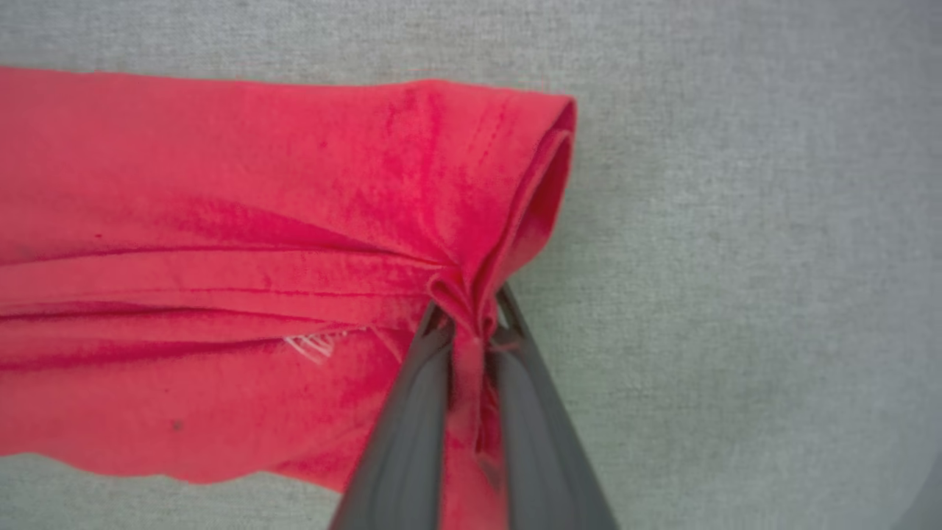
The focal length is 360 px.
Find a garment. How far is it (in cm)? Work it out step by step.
Position in the image: (258, 258)
Endpoints: (241, 475), (289, 86)
Size in the image = √((289 - 241)² + (475 - 86)²) = 392 px
Actual size ≈ 13.5 cm
Depth = focal length · actual size / size in the image = 360 · 13.5 / 392 = 12.4 cm
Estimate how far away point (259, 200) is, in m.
0.112
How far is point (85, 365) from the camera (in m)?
0.117
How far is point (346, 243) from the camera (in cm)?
11.4
